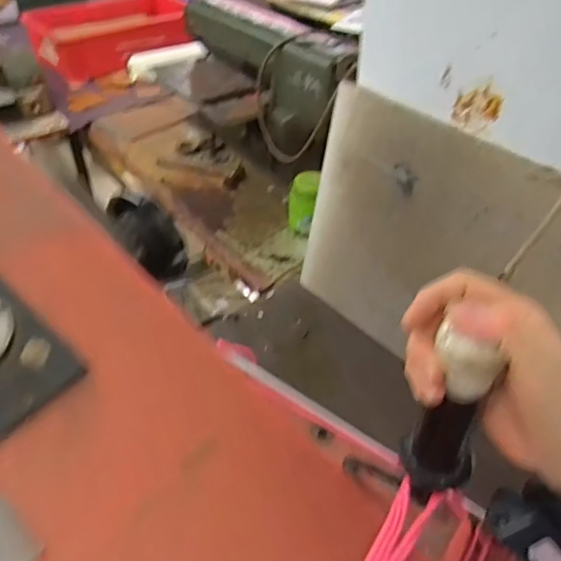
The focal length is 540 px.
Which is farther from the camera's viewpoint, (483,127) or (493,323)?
(483,127)

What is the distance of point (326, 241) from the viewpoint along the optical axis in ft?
3.005

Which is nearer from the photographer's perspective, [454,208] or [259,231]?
[454,208]

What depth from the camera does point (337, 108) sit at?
82.4cm

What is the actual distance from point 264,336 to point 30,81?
1292 mm

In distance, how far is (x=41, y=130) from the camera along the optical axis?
1.549 metres

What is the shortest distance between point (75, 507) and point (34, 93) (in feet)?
5.151

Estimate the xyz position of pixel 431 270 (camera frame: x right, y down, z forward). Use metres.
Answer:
(0.220, -0.015, 0.773)

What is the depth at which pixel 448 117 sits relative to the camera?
71.5 centimetres

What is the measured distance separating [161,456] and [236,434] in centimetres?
4.4

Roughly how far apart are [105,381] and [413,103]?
610 mm

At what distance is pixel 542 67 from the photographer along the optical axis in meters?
0.560

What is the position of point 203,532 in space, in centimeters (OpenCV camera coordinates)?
(-4.1, 13.4, 28.6)

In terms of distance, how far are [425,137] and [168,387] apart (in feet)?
1.788

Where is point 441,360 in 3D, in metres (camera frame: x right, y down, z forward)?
(0.085, 0.042, 0.281)

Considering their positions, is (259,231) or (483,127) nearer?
(483,127)

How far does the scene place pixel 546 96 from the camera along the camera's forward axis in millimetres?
566

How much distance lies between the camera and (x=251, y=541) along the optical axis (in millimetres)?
291

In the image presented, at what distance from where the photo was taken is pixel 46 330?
0.995 feet

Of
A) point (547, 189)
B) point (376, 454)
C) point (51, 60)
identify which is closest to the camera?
point (376, 454)

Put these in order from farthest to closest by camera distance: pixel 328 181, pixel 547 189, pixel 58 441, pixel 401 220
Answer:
pixel 328 181, pixel 401 220, pixel 547 189, pixel 58 441

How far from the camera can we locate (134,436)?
295 millimetres

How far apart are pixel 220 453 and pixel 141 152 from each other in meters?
1.293
